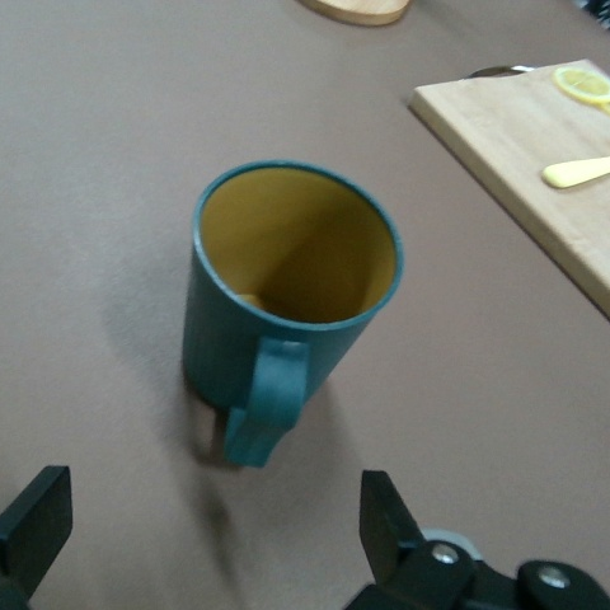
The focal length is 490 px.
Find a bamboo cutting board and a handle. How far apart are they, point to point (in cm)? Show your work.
Bamboo cutting board: pixel (511, 126), depth ≈ 40.8 cm
Handle: pixel (257, 426), depth ≈ 17.2 cm
Difference across the image ≈ 29.1 cm
Depth difference = 40.8 − 17.2 = 23.6 cm
Total distance = √(difference across the image² + depth difference²) = √(29.1² + 23.6²) = 37.5 cm
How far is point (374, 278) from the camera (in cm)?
20.6
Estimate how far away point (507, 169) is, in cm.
37.3
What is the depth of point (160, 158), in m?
0.33
